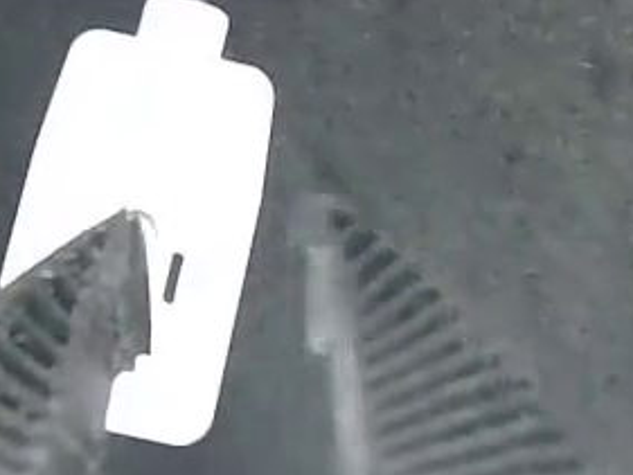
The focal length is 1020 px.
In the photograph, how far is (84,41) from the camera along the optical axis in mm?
139

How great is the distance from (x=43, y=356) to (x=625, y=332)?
9.8 cm

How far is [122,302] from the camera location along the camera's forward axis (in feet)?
0.392

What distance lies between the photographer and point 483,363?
0.104 meters

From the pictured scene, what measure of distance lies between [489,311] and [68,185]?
67 mm

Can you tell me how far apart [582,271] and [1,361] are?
0.096m

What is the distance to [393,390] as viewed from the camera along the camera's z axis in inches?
3.94

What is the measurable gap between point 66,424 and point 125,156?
4.5 centimetres

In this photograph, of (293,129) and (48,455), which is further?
(293,129)

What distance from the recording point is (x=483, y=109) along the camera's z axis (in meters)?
0.160

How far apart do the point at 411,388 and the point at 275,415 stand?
0.057 metres

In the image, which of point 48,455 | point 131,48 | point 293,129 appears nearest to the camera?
point 48,455

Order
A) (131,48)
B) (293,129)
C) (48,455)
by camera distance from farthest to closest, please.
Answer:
(293,129), (131,48), (48,455)

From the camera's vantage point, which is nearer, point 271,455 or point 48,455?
point 48,455

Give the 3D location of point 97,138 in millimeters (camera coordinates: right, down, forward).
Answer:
(-29, -13, 133)

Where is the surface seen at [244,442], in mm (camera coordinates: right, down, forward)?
(-11, 29, 153)

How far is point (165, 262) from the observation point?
5.22 inches

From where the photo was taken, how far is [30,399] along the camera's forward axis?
0.096 m

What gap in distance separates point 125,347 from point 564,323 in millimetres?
73

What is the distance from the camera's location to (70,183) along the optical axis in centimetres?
13.4

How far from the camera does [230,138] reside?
5.25 inches

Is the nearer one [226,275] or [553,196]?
[226,275]

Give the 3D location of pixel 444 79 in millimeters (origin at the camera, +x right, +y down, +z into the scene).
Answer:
(20, -24, 158)
